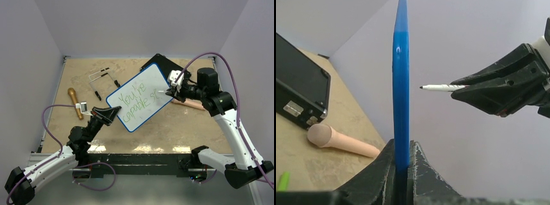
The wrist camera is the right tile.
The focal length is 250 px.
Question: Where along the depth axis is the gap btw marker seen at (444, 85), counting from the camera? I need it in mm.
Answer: It's about 343 mm away.

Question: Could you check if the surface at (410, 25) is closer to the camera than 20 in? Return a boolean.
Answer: False

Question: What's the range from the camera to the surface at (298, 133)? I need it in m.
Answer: About 0.520 m from the camera.

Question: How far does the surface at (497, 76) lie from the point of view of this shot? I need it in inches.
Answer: 14.1 in, roughly.

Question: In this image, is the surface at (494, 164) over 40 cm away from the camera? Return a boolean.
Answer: True

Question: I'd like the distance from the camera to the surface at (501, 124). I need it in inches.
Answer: About 30.7 in.

